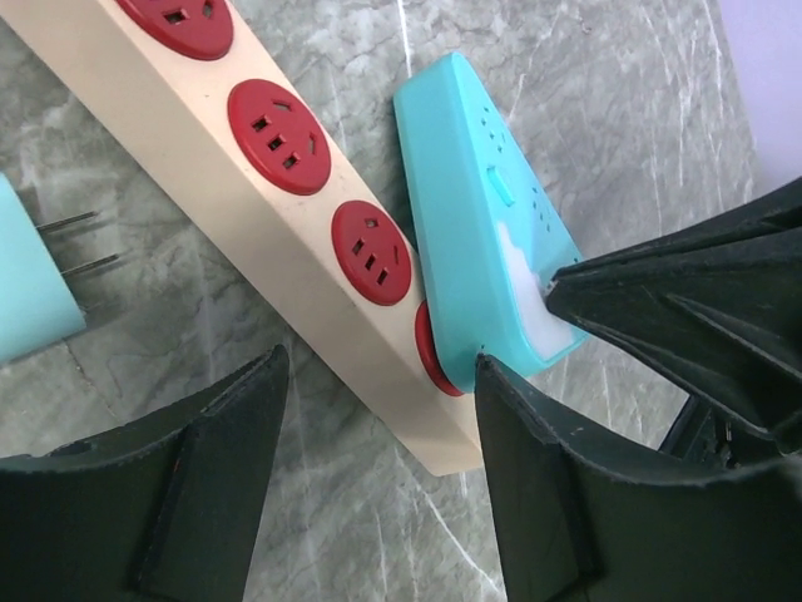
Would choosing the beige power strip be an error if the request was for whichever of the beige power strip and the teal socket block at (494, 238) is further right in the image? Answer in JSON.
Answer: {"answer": "yes"}
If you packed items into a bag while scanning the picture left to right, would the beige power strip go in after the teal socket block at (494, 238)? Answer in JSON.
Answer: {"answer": "no"}
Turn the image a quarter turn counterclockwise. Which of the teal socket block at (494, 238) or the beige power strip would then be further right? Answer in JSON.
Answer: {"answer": "the teal socket block"}
